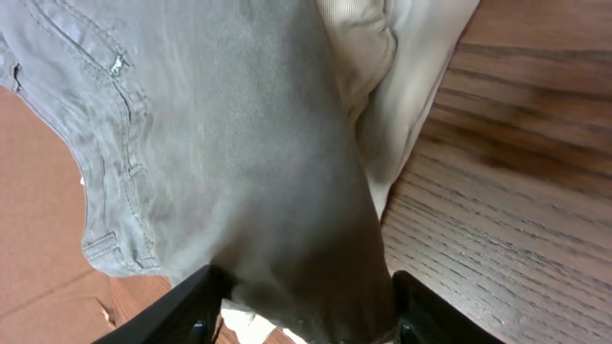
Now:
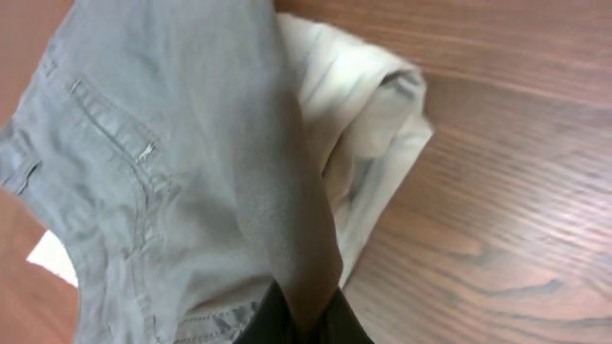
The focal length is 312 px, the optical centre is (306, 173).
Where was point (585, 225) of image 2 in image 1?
out of view
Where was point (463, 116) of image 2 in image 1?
out of view
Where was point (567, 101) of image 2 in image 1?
out of view
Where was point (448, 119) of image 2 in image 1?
out of view
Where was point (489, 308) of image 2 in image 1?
out of view
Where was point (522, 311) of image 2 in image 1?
out of view
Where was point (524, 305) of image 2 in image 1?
out of view
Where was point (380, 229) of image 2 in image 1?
[468, 57]
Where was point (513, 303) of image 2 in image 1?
out of view
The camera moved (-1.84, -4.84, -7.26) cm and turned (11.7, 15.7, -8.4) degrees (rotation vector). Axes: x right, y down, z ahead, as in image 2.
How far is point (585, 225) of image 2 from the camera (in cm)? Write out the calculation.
Same point in image 1: out of view, so can't triangulate
Estimated depth ≈ 16.0 cm
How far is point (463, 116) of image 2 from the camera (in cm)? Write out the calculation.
Same point in image 1: out of view, so can't triangulate
Estimated depth ≈ 18.6 cm
